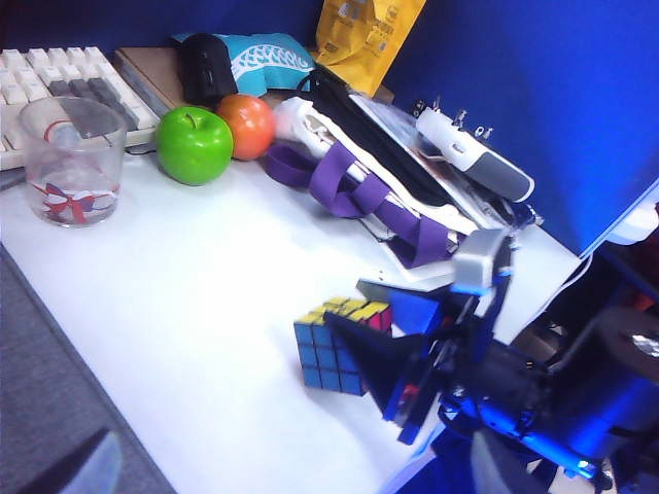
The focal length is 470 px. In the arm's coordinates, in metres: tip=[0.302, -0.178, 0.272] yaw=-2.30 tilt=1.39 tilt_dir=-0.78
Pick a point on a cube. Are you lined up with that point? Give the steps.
Cube: at (332, 348)
Spot straight below the gripper: below the picture
Error right in the picture ≈ 0.062 m
Error up in the picture ≈ 0.180 m
Picture right, in the arm's axes = (cos(yaw), sin(yaw)) = (cos(-2.30), sin(-2.30)) = (-0.666, -0.746)
Picture up, in the arm's axes = (-sin(yaw), cos(yaw)) = (0.746, -0.666)
Move = error right × picture right + error up × picture up = 0.062 × (-0.666, -0.746) + 0.180 × (0.746, -0.666) = (0.093, -0.166) m
New position = tip + move = (0.302, -0.178) + (0.093, -0.166) = (0.395, -0.344) m
Distance to move = √(0.093² + (-0.166)²) = 0.190 m
Lined up (within 0.02 m)? 0.190 ≥ 0.02, so no
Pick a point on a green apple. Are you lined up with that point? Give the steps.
Green apple: at (193, 145)
Spot straight below the gripper: below the picture
Error right in the picture ≈ -0.097 m
Error up in the picture ≈ 0.382 m
Picture right, in the arm's axes = (cos(yaw), sin(yaw)) = (cos(-2.30), sin(-2.30)) = (-0.666, -0.746)
Picture up, in the arm's axes = (-sin(yaw), cos(yaw)) = (0.746, -0.666)
Move = error right × picture right + error up × picture up = -0.097 × (-0.666, -0.746) + 0.382 × (0.746, -0.666) = (0.350, -0.182) m
New position = tip + move = (0.302, -0.178) + (0.350, -0.182) = (0.652, -0.360) m
Distance to move = √(0.350² + (-0.182)²) = 0.394 m
Lined up (within 0.02 m)? 0.394 ≥ 0.02, so no
